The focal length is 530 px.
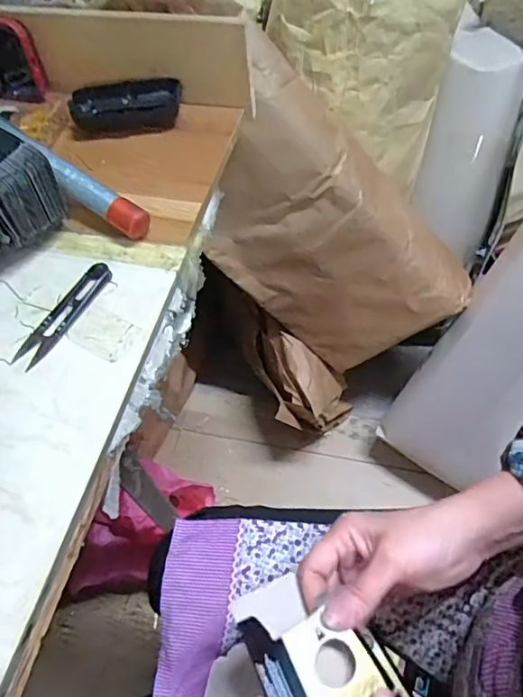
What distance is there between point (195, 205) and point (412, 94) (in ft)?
1.793

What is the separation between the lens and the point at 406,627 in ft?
1.388

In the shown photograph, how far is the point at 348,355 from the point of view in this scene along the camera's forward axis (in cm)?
93.0

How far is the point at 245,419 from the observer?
1098 mm

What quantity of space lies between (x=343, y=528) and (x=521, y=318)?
55.4 centimetres

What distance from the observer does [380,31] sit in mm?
737

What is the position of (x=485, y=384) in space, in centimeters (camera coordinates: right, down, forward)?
(35.9, 5.8, 85.1)

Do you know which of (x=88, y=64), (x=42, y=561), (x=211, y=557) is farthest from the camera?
(x=88, y=64)

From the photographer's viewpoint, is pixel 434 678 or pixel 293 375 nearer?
pixel 434 678

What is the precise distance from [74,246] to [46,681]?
0.768m

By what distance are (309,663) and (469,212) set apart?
0.886 m

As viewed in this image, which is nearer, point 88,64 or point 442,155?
point 88,64

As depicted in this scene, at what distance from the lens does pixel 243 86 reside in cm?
52.6

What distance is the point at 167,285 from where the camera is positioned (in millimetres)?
428

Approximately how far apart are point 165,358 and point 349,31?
59.0 centimetres

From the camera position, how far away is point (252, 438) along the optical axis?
1.082m

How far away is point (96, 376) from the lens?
38.4 centimetres

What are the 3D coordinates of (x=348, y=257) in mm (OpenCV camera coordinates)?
(130, -135, 795)

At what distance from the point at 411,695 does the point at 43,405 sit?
1.133 ft

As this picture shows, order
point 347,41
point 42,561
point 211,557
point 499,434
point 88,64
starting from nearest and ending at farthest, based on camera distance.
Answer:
1. point 42,561
2. point 211,557
3. point 88,64
4. point 347,41
5. point 499,434

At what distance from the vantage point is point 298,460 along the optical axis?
3.473ft

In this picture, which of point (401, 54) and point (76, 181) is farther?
point (401, 54)

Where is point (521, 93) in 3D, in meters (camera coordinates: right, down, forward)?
(0.437, -0.430, 0.894)
